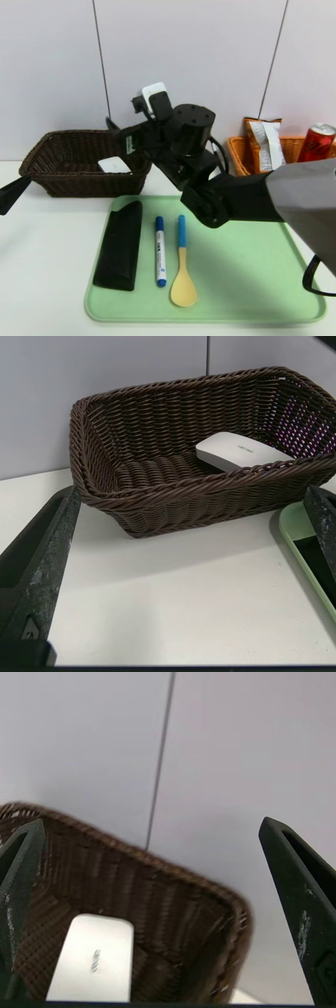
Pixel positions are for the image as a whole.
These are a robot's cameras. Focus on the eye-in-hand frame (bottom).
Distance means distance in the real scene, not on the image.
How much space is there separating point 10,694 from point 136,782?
0.207 meters

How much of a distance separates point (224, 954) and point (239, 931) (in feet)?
0.084

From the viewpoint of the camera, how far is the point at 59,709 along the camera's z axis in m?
0.332

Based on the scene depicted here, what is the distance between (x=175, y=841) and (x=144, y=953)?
144 mm

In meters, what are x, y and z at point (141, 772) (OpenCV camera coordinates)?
(-0.028, -0.068, 0.307)

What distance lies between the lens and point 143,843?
0.334 meters

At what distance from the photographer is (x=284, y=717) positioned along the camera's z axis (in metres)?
0.238

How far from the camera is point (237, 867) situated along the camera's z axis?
0.947 feet

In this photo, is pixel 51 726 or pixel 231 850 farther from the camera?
pixel 51 726

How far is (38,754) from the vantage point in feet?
1.180

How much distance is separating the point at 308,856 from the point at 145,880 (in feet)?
0.751

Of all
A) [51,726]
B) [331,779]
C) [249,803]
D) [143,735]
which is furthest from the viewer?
[51,726]

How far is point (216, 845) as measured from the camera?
29.1 cm

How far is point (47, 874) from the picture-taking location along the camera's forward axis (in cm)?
39.8

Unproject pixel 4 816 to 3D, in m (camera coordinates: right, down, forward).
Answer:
(-0.213, -0.031, 0.371)

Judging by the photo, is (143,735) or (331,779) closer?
(331,779)

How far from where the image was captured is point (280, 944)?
282mm
